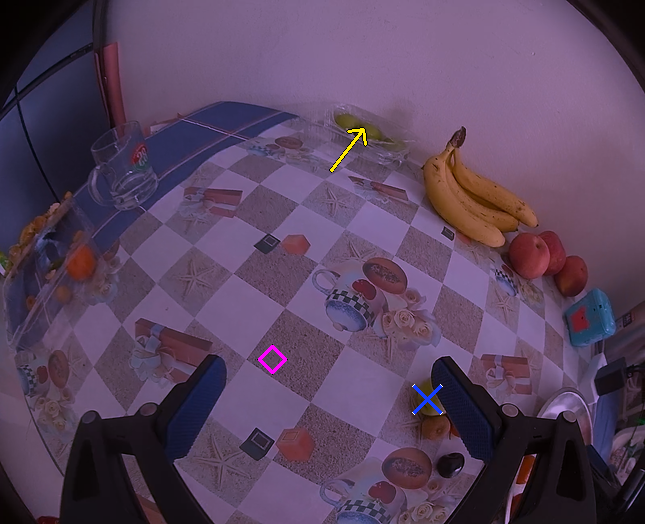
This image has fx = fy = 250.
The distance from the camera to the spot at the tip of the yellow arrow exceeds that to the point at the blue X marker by 0.202 m.
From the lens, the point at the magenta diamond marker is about 0.207 m away.
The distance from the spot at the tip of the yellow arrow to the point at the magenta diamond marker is 0.401 m.
